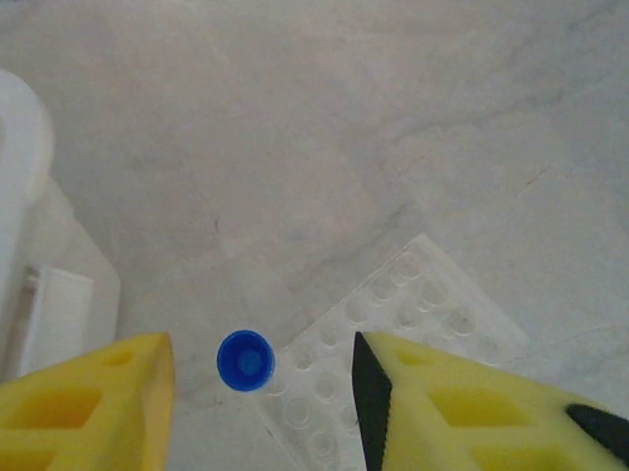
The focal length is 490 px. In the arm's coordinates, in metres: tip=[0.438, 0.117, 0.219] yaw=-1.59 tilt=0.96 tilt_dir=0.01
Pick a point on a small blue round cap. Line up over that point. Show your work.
Small blue round cap: at (246, 360)
Where the gripper would land: (271, 380)
Offset right in the picture ≈ -0.006 m
Offset up in the picture ≈ 0.005 m
Picture right, in the arm's axes = (cos(yaw), sin(yaw)) = (cos(-1.59), sin(-1.59)) = (-0.019, -1.000)
Picture up, in the arm's axes = (-sin(yaw), cos(yaw)) = (1.000, -0.019)
Move = offset right · picture right + offset up · picture up = -0.006 · (-0.019, -1.000) + 0.005 · (1.000, -0.019) = (0.005, 0.006) m
Goal = tip + move = (0.438, 0.117) + (0.005, 0.006) = (0.443, 0.123) m
Distance to move = √(0.005² + 0.006²) = 0.008 m
Lined up before moving (within 0.02 m)? 0.008 < 0.02, so yes
